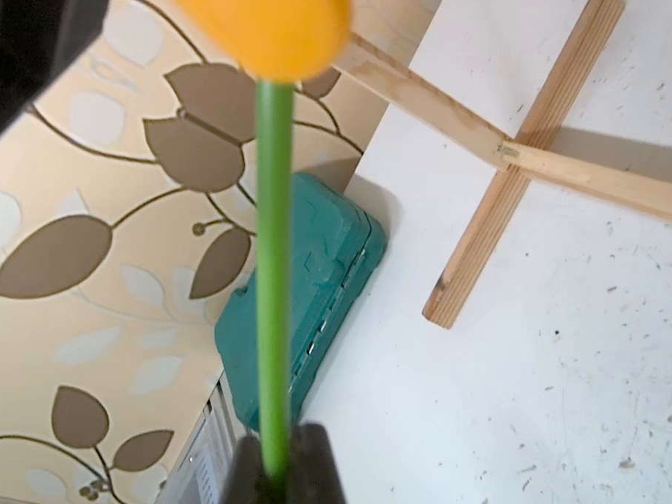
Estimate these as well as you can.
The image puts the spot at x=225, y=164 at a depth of 24 inches.
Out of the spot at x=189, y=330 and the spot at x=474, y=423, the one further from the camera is the spot at x=189, y=330.
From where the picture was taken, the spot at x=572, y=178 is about 13 inches away.
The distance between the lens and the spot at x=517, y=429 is 14 inches.
